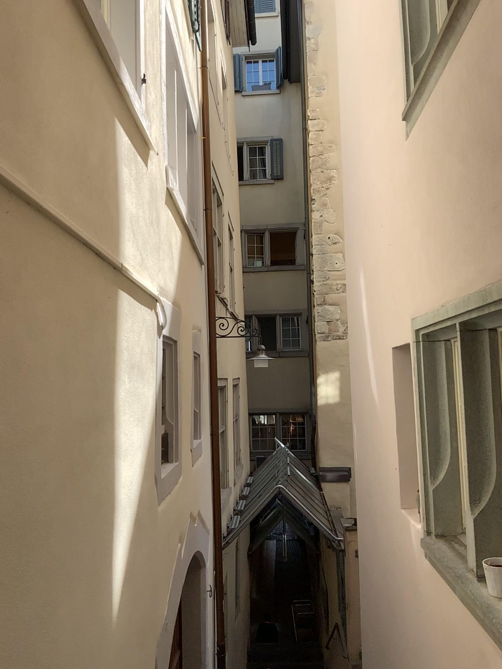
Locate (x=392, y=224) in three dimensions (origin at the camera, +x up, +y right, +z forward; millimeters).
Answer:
(776, 1008, 4012)

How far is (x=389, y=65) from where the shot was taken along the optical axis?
396 centimetres

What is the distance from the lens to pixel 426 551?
336 centimetres

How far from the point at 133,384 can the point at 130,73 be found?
178 centimetres

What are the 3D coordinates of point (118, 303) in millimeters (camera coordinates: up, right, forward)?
(143, -654, 2713)

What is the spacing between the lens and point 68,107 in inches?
80.5

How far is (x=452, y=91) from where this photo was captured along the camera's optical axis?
101 inches

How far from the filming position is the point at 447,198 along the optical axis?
2730 millimetres

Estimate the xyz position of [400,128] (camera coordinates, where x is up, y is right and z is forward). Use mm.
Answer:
(1337, 967, 3645)

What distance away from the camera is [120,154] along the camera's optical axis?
281 centimetres

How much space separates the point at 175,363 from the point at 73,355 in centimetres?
253

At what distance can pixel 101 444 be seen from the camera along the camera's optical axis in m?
2.39

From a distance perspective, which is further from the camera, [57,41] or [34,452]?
[57,41]

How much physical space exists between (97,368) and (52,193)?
0.76 meters

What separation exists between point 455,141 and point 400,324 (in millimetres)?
1549

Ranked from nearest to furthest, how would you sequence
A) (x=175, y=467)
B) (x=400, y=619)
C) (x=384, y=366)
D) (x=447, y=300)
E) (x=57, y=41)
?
(x=57, y=41), (x=447, y=300), (x=400, y=619), (x=175, y=467), (x=384, y=366)

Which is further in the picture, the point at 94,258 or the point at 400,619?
the point at 400,619

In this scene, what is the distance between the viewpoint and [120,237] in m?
2.69

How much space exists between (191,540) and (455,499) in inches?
97.9

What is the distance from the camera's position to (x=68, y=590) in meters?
1.94

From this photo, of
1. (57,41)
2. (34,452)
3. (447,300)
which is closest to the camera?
(34,452)

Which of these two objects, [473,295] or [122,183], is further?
[122,183]

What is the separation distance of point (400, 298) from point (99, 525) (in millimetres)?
2489
